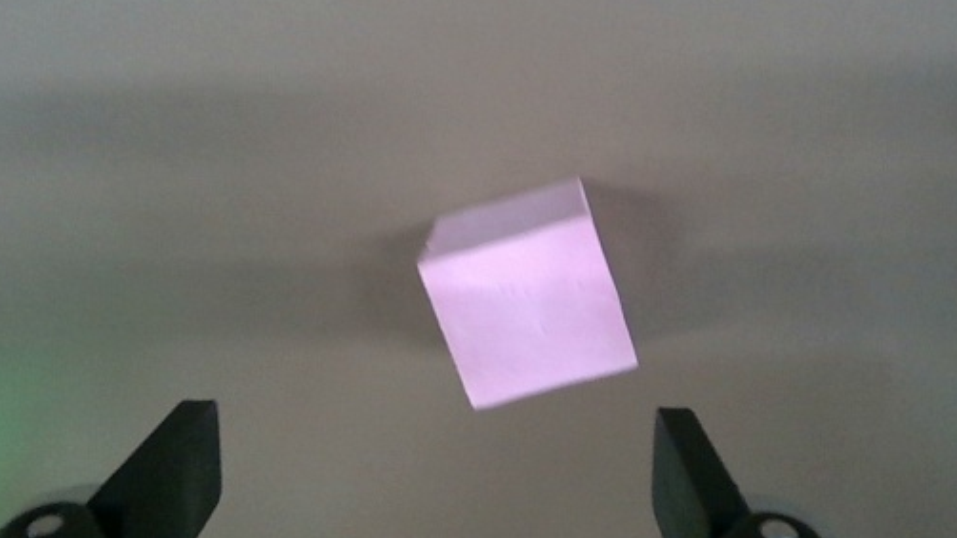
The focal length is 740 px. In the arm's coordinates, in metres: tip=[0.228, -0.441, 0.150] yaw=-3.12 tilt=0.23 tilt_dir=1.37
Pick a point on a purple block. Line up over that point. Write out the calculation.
Purple block: at (513, 271)
Going straight down, the gripper lands at: (468, 254)
Gap right in the image ≈ 0.016 m
Gap up in the image ≈ -0.006 m
Image right, in the arm's axes = (cos(yaw), sin(yaw)) = (cos(-3.12), sin(-3.12)) = (-1.000, -0.022)
Image up, in the arm's axes = (-sin(yaw), cos(yaw)) = (0.022, -1.000)
Move = gap right × image right + gap up × image up = 0.016 × (-1.000, -0.022) + (-0.006) × (0.022, -1.000) = (-0.016, 0.006) m
Goal = tip + move = (0.228, -0.441) + (-0.016, 0.006) = (0.212, -0.435) m
Length of the move = √((-0.016)² + 0.006²) = 0.017 m
Lined up to begin with (within 0.02 m)? 0.017 < 0.02, so yes
